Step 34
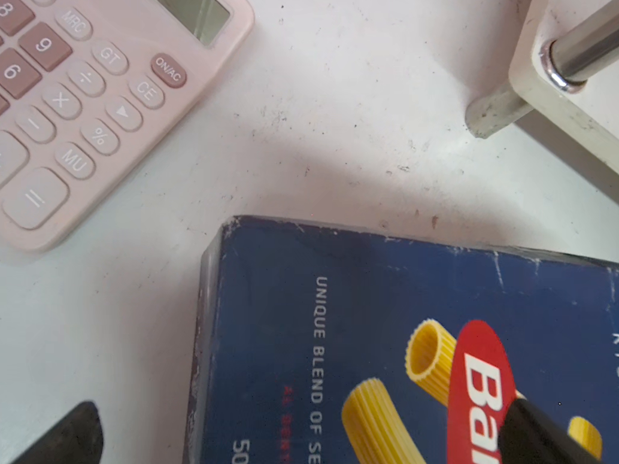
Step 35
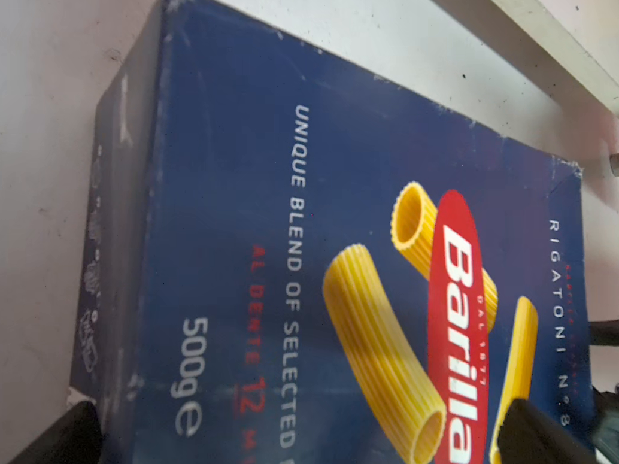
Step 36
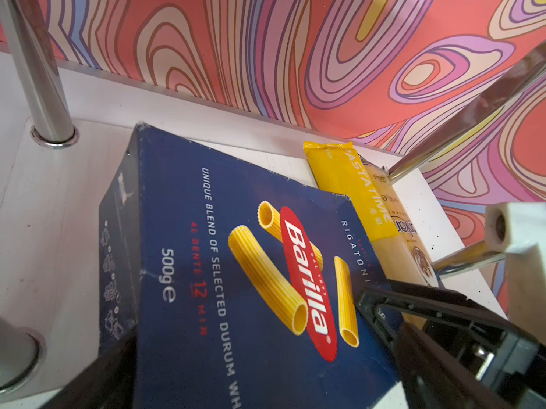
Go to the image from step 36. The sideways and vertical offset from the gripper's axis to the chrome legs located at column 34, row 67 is 149 mm to the left and 88 mm up.
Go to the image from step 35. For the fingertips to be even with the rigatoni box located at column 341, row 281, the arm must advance 17 mm.
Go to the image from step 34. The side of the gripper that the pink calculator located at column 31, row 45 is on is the left.
